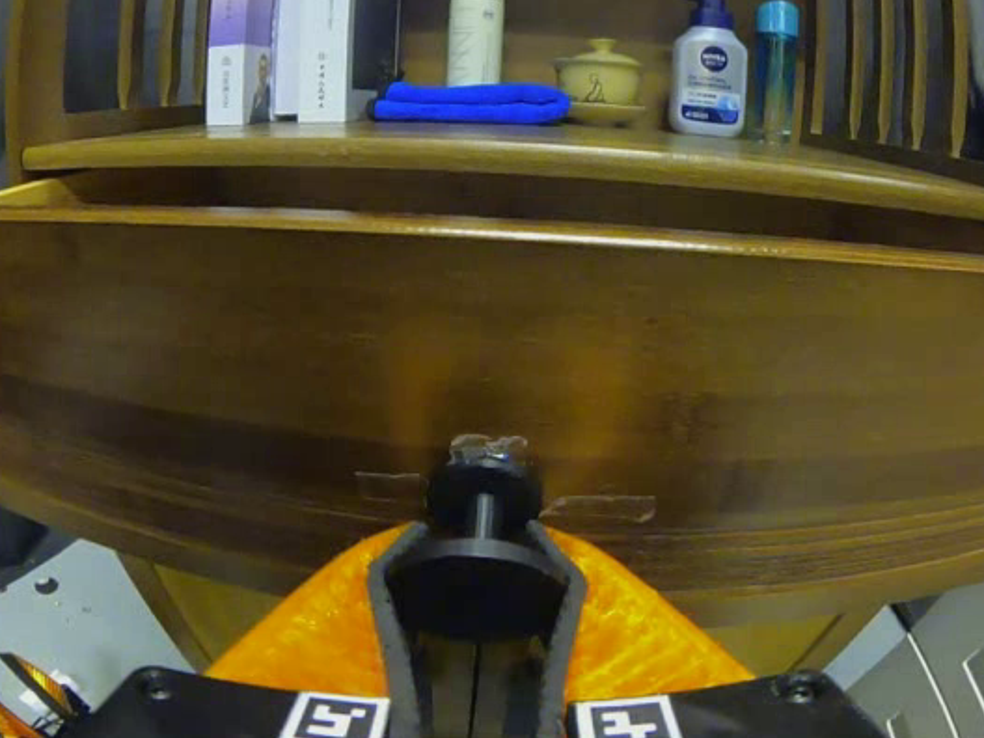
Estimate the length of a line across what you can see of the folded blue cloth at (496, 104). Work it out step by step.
Actual size ≈ 13.9 cm
Edges: (373, 103), (569, 105)
Size in pixels = √((569 - 373)² + (105 - 103)²) = 196 px
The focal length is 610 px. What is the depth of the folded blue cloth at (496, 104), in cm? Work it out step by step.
Distance = focal length × actual size / size in pixels = 610 × 13.9 / 196 = 43.3 cm
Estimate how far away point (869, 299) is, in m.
0.134
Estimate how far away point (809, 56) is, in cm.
50.1
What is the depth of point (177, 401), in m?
0.156
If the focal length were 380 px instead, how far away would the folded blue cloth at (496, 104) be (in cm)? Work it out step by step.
Distance = focal length × actual size / size in pixels = 380 × 13.9 / 196 = 26.9 cm
